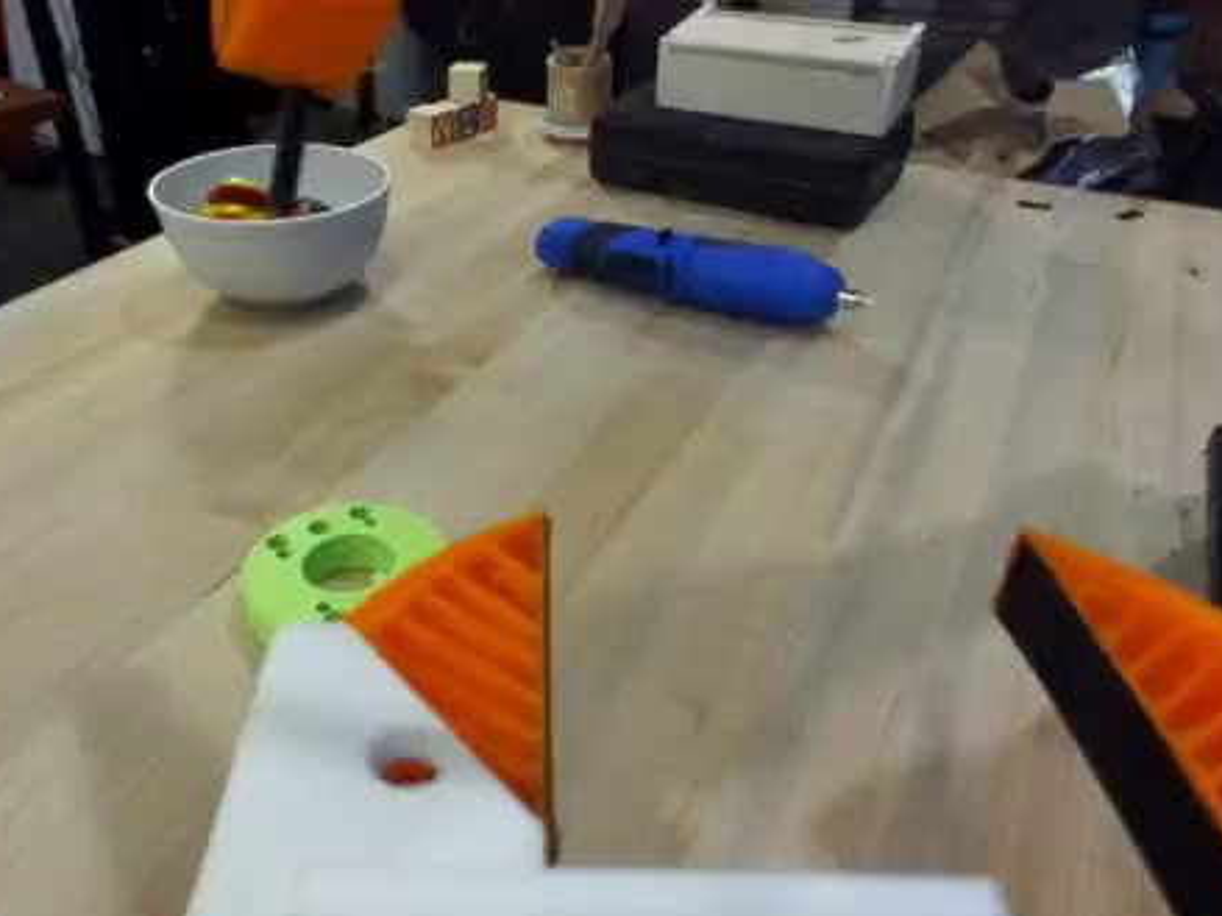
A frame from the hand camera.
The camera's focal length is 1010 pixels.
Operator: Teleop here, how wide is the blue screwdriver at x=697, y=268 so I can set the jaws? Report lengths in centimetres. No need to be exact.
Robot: 5cm.
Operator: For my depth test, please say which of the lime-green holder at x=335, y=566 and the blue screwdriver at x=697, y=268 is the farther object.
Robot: The blue screwdriver.
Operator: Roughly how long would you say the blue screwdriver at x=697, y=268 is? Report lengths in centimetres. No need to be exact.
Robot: 21cm.
